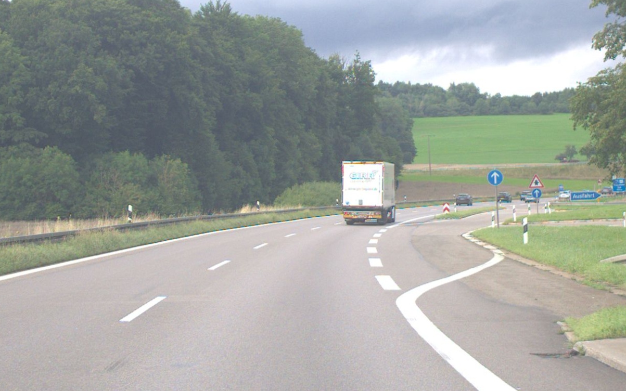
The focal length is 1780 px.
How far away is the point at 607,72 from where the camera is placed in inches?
3010

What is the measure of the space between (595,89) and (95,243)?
3381cm

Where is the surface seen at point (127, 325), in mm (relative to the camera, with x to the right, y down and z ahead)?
(-2262, 1571, 21659)

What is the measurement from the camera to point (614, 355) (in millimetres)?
17673

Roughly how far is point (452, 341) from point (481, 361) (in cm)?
224

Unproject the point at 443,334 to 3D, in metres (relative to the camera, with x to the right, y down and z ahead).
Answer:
(1.53, 1.61, 20.90)

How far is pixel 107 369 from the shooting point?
16214 millimetres

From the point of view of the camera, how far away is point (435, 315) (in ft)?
78.9

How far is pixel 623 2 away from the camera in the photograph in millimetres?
75272

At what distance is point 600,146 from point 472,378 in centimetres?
6094

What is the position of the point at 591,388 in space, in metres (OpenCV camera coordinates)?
(2.35, 1.62, 15.03)

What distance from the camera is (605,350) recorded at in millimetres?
18463

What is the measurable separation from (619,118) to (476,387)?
60.8m

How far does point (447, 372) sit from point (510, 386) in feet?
4.77

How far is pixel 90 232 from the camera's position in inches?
1951

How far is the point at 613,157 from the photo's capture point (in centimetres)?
7613

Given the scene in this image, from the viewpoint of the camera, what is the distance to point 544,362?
17.6m
